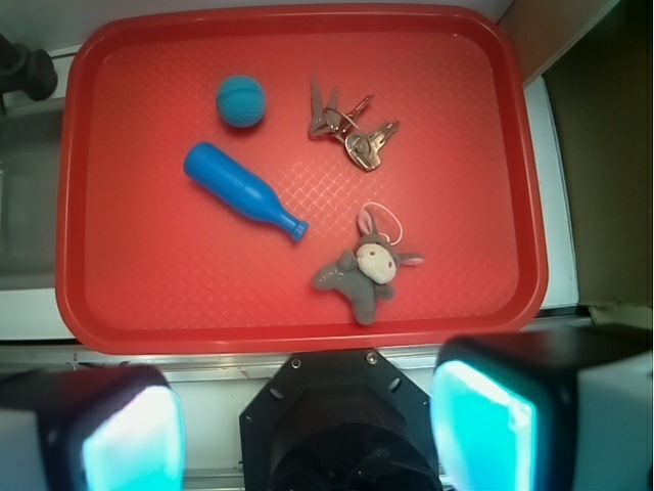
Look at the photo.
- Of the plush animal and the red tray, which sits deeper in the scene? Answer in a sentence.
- I think the red tray.
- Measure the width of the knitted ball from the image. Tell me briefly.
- 3.7 centimeters wide.
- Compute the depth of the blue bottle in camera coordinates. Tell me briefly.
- 25.4 centimeters.
